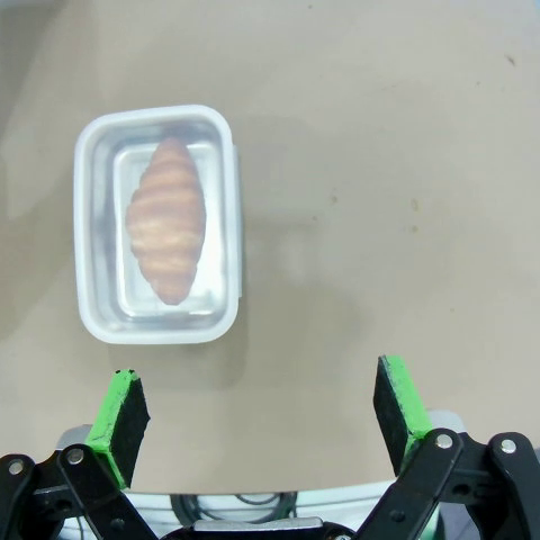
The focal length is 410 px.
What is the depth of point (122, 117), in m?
0.33
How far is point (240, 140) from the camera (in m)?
0.36
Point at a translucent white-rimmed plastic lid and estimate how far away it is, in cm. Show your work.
Location: (123, 308)
Endpoints: (74, 225), (240, 225)
Apparent span = 240 − 74 = 166 px
Physical span ≈ 15.1 cm
Depth = focal length × physical span ÷ apparent span = 410 × 15.1 ÷ 166 = 37.3 cm
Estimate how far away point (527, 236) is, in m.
0.37
